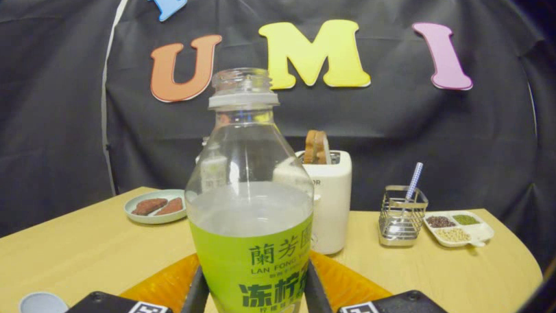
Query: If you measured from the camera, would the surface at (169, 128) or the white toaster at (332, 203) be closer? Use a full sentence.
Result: Between the surface at (169, 128) and the white toaster at (332, 203), the lens is nearest to the white toaster at (332, 203).
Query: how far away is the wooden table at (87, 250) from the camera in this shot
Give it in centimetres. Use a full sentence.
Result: The wooden table at (87, 250) has a depth from the camera of 27 cm.
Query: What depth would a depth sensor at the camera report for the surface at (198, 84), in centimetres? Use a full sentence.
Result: From where the picture was taken, the surface at (198, 84) is about 66 cm away.
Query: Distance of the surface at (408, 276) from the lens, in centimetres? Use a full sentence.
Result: From the viewpoint of this photo, the surface at (408, 276) is 25 cm away.
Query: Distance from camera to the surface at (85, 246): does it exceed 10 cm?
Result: yes
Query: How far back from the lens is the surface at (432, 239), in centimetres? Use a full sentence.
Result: The estimated depth of the surface at (432, 239) from the camera is 35 cm.
